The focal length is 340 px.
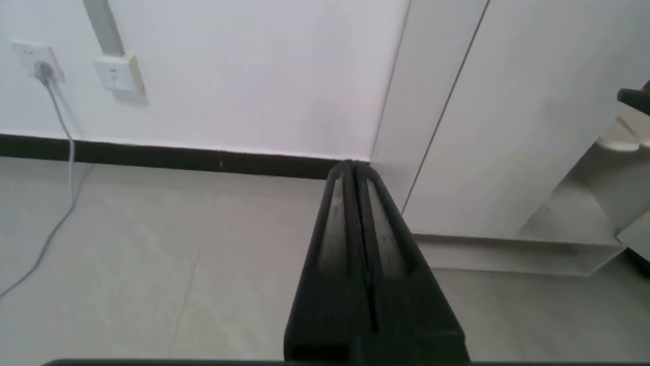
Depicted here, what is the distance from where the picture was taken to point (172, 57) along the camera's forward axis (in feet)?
1.842

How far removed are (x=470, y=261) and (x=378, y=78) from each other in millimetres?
385

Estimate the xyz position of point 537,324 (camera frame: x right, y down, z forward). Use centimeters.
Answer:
(37.6, 25.0, 59.4)

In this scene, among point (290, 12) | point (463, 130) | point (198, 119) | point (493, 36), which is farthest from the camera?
point (198, 119)

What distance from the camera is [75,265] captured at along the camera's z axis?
559 mm

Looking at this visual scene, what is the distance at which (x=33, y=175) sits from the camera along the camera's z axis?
667 millimetres

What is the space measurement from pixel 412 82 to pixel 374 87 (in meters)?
0.141

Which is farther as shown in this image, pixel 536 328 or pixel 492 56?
pixel 536 328

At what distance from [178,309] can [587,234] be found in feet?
2.269

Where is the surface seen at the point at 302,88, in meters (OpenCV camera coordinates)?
(-0.042, -0.168, 0.606)

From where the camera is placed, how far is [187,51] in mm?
555

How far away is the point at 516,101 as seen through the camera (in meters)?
0.375

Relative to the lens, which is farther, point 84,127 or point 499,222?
point 84,127

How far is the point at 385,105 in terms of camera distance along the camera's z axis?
0.615 m

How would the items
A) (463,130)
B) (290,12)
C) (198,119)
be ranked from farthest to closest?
1. (198,119)
2. (290,12)
3. (463,130)

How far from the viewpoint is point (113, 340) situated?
19.37 inches

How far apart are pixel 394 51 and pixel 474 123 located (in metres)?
0.232

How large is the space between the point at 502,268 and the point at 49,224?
847 millimetres

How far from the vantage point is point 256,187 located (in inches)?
27.99

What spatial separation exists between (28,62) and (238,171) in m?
0.389

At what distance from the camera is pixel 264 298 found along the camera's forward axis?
561mm

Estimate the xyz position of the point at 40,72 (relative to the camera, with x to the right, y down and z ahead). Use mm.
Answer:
(-477, -186, 564)

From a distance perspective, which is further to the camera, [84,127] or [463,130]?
[84,127]
